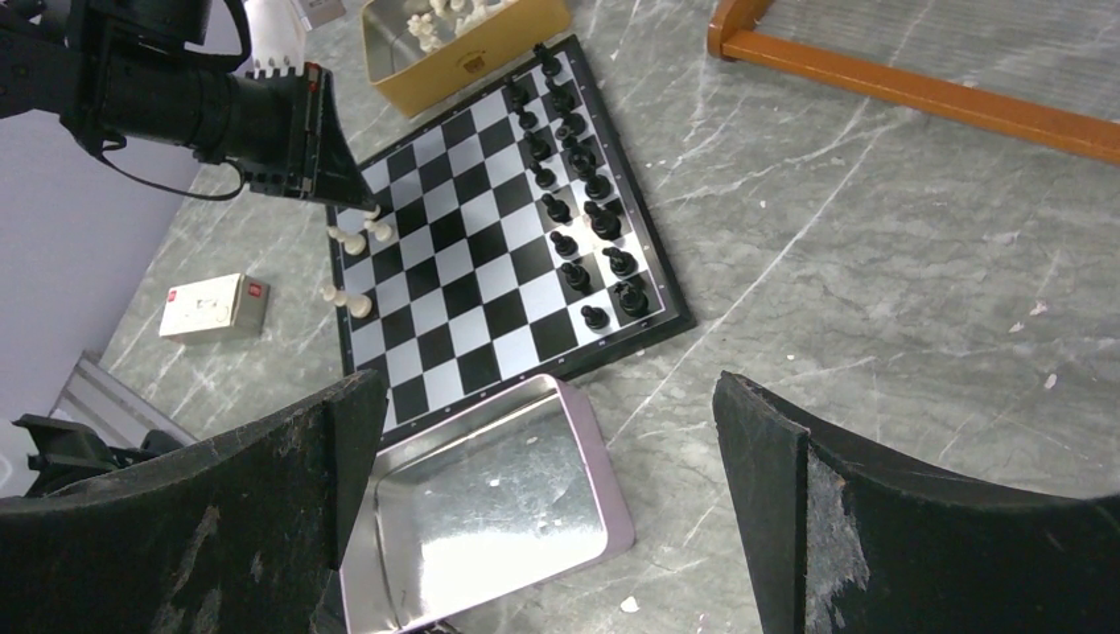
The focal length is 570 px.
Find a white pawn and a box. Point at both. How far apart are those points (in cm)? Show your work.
White pawn: pixel (351, 241), depth ~ 50.7 cm
Box: pixel (215, 307), depth ~ 54.6 cm
Gap across the image ~ 15.7 cm
Depth gap = 54.6 - 50.7 = 3.9 cm
Total distance = sqrt(gap across the image**2 + depth gap**2) = sqrt(15.7**2 + 3.9**2) = 16.2 cm
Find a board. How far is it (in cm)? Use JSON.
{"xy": [472, 326], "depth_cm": 43.7}
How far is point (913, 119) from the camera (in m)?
0.365
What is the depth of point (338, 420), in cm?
12.0
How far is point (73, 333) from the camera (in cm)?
66.0
